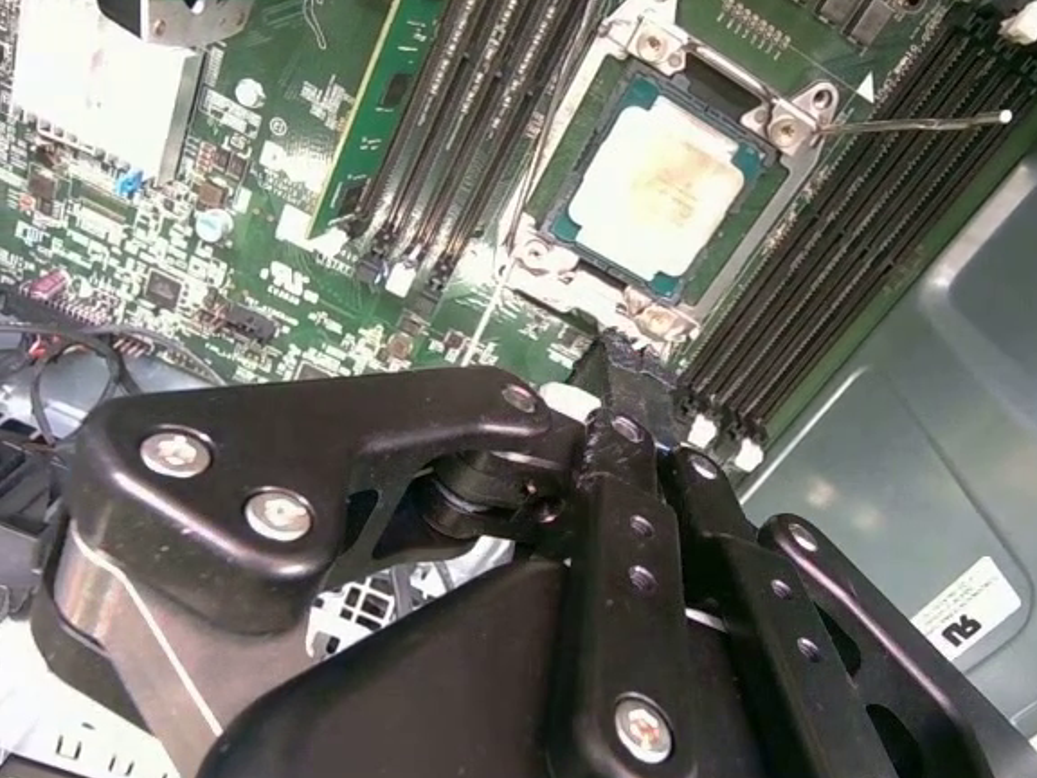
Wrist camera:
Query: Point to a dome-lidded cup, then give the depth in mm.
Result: I don't see a dome-lidded cup.
